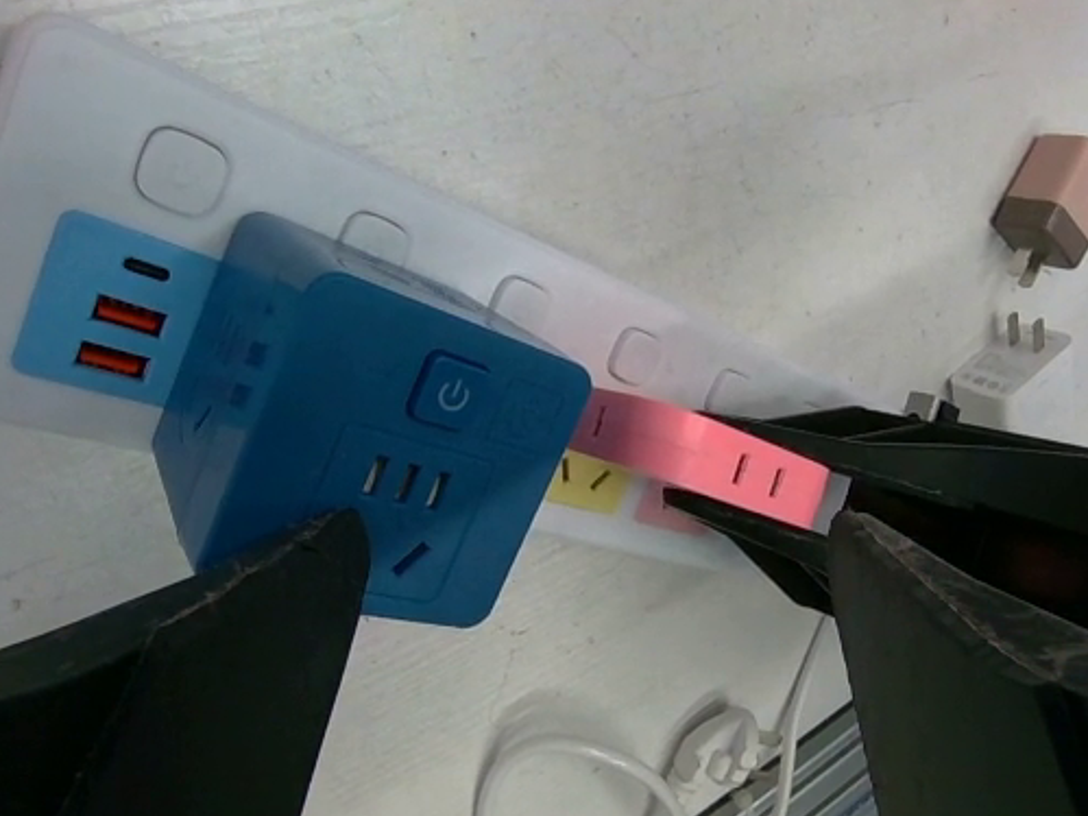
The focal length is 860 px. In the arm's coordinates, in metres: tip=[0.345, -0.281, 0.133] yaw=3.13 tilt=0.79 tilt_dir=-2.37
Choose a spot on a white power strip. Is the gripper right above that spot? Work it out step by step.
White power strip: pixel (99, 129)
Where the gripper would land: (522, 482)
Error right in the image: about -0.056 m
Error up in the image: about 0.065 m
Image right, in the arm's axes = (cos(yaw), sin(yaw)) = (cos(3.13), sin(3.13)) = (-1.000, 0.012)
Image up, in the arm's axes = (-sin(yaw), cos(yaw)) = (-0.012, -1.000)
Move = error right * image right + error up * image up = -0.056 * (-1.000, 0.012) + 0.065 * (-0.012, -1.000) = (0.055, -0.066) m
New position = tip + move = (0.345, -0.281) + (0.055, -0.066) = (0.400, -0.347) m
Distance to move = sqrt(0.055^2 + (-0.066)^2) = 0.086 m
Lined up (within 0.02 m)? 0.086 >= 0.02, so no
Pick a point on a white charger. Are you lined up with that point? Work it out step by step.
White charger: pixel (1014, 387)
Where the gripper would land: (522, 482)
Error right in the image: about 0.277 m
Error up in the image: about -0.046 m, after correcting for the viewing angle (in raw pixels, the point is above the landing spot)
Image right, in the arm's axes = (cos(yaw), sin(yaw)) = (cos(3.13), sin(3.13)) = (-1.000, 0.012)
Image up, in the arm's axes = (-sin(yaw), cos(yaw)) = (-0.012, -1.000)
Move = error right * image right + error up * image up = 0.277 * (-1.000, 0.012) + (-0.046) * (-0.012, -1.000) = (-0.276, 0.049) m
New position = tip + move = (0.345, -0.281) + (-0.276, 0.049) = (0.069, -0.232) m
Distance to move = sqrt((-0.276)^2 + 0.049^2) = 0.280 m
Lined up (within 0.02 m)? 0.280 >= 0.02, so no
